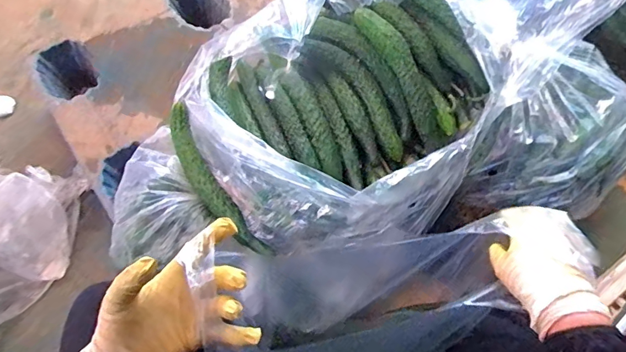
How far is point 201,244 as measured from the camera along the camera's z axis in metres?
0.427

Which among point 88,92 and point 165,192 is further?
point 88,92

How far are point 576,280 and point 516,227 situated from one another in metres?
0.078

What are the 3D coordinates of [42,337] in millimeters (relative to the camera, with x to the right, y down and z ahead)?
(-568, 338, 912)

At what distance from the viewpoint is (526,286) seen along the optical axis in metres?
0.428

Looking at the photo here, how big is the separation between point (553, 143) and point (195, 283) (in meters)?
0.634

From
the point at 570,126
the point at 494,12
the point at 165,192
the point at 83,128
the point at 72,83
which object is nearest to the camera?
the point at 165,192

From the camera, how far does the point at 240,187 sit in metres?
0.651

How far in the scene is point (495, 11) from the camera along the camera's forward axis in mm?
829

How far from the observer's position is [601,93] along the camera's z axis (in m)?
0.743

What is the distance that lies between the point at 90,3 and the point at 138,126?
2.456 ft

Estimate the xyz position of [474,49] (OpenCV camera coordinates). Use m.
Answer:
(0.245, -0.193, 0.662)

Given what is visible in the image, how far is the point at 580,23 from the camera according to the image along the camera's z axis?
604 millimetres

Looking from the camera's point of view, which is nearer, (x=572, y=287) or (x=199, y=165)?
(x=572, y=287)

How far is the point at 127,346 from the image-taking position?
0.381m

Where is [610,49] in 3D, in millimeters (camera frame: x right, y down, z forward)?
(763, -325, 1118)

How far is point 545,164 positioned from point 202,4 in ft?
3.349

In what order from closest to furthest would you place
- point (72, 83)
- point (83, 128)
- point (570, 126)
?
point (570, 126) → point (83, 128) → point (72, 83)

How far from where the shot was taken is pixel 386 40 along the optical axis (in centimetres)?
68.6

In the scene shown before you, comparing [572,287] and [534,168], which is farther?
[534,168]

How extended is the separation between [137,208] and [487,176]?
1.917 feet

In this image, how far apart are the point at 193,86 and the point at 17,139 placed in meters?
0.760

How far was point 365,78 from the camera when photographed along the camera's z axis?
0.725m
